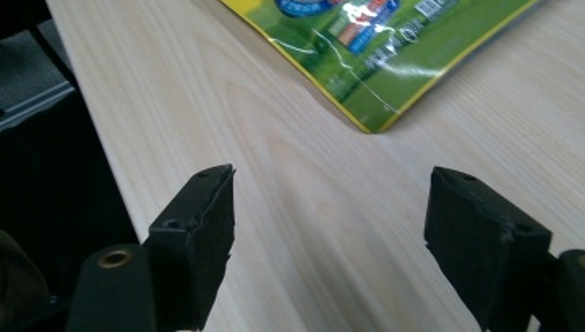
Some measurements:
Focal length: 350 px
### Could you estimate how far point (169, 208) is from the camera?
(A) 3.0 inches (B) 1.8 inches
A

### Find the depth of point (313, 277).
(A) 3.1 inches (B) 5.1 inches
B

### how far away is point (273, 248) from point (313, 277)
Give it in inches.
0.8 inches.

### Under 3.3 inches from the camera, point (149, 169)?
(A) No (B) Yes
A

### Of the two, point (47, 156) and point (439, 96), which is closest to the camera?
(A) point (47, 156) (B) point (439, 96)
B

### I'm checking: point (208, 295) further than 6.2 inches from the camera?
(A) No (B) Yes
A

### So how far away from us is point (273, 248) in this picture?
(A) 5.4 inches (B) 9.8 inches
A

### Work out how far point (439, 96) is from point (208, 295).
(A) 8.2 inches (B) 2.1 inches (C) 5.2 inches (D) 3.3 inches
C

